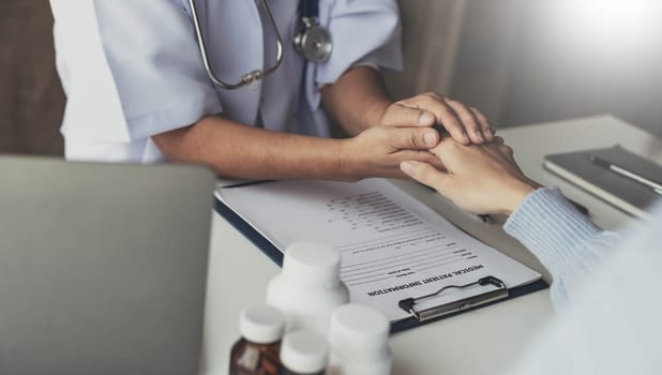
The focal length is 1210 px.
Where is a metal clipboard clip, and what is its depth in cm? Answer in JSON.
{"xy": [457, 303], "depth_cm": 117.1}
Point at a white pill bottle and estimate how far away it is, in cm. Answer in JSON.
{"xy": [309, 286], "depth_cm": 96.7}
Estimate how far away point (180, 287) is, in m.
0.966
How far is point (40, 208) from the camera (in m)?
0.921
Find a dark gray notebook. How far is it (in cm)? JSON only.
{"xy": [610, 178], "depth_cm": 152.9}
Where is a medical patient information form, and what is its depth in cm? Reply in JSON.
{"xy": [377, 240], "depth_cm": 127.6}
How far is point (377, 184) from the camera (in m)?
1.436
